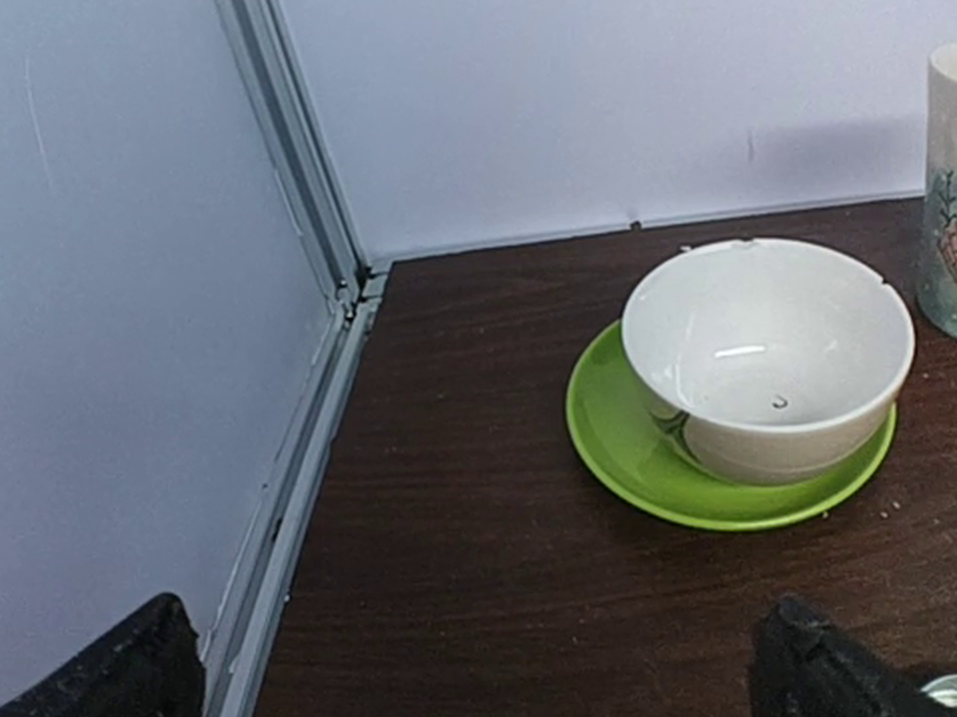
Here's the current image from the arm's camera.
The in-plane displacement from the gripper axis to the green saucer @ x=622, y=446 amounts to 6.5 centimeters to the right and 9.1 centimeters down.
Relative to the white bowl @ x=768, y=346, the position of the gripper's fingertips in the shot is lower.
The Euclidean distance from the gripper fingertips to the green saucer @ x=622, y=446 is 20.3 centimeters.
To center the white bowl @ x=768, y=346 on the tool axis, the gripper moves 13.6 centimeters to the right and 5.5 centimeters down.
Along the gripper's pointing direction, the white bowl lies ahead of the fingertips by 19.3 centimeters.
